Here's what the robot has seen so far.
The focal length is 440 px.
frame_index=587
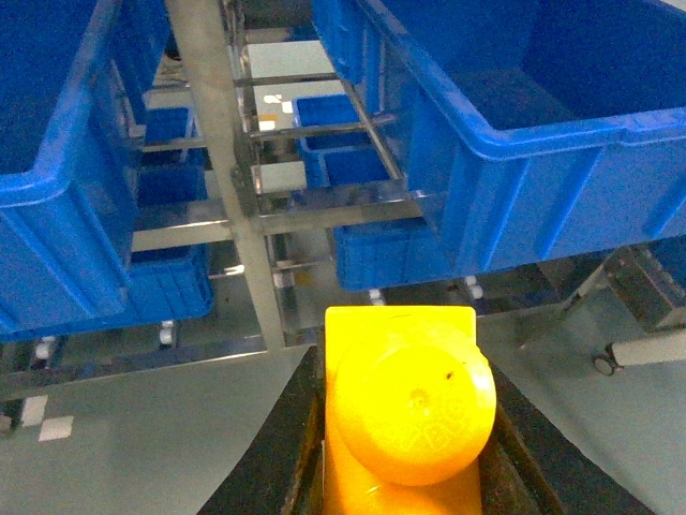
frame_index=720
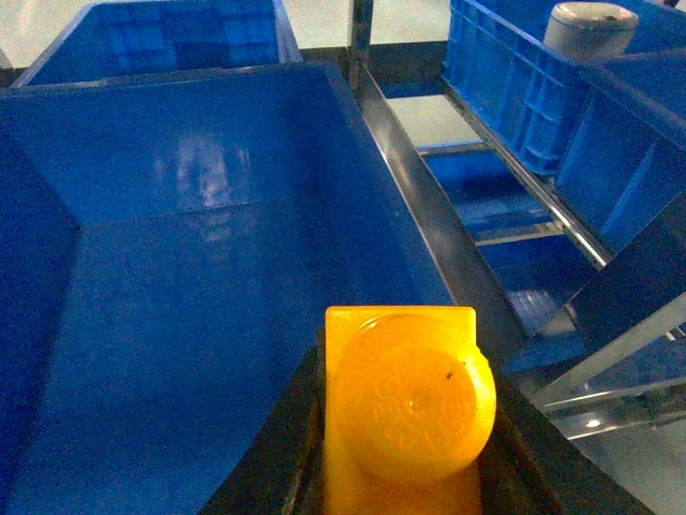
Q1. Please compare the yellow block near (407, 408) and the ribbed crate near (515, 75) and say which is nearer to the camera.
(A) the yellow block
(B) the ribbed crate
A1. A

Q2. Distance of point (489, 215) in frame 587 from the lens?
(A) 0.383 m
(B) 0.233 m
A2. A

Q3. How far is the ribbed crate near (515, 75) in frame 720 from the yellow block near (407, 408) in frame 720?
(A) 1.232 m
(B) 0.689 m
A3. B

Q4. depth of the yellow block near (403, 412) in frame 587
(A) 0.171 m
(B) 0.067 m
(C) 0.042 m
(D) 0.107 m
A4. B

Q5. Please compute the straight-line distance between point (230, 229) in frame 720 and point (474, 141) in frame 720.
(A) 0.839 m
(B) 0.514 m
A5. B

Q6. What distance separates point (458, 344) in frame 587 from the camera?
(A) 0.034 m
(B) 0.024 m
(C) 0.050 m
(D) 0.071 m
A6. D

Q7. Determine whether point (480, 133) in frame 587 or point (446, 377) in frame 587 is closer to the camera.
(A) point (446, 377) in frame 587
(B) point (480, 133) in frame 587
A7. A

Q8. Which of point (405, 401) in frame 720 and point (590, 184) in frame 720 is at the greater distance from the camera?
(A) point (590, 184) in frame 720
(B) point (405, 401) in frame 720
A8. A

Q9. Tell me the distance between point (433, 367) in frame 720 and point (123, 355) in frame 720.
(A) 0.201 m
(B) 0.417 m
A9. B

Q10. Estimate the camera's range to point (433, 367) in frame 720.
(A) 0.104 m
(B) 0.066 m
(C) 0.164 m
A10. B

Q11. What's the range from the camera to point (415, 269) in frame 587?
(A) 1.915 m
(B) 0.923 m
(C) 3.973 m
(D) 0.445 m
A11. B

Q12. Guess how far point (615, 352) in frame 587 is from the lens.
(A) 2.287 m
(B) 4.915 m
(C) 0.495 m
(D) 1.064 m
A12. D

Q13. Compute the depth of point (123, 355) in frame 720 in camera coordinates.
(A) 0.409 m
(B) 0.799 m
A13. A

